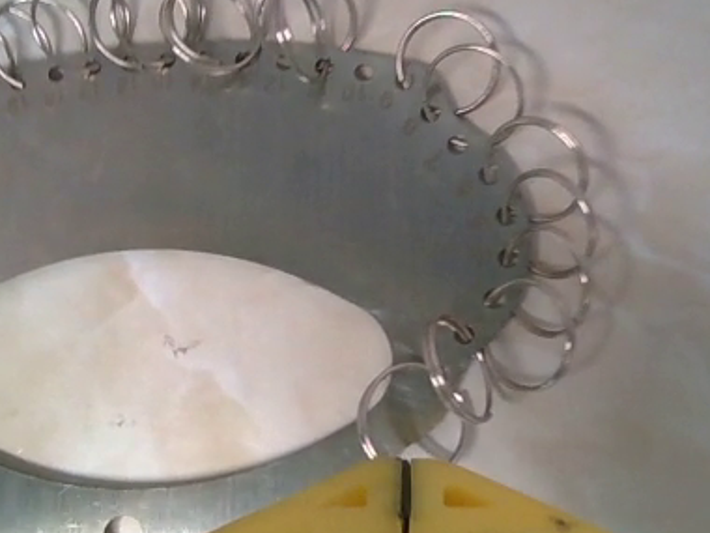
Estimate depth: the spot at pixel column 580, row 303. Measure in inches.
approximately 6.0 inches
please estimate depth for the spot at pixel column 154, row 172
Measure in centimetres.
approximately 17.5 centimetres
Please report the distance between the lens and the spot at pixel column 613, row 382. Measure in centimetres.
approximately 14.8 centimetres
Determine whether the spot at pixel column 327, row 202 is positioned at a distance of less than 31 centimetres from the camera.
yep
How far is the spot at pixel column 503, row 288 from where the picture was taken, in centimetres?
approximately 15.3 centimetres
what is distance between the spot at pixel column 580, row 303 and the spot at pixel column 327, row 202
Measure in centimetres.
approximately 5.9 centimetres
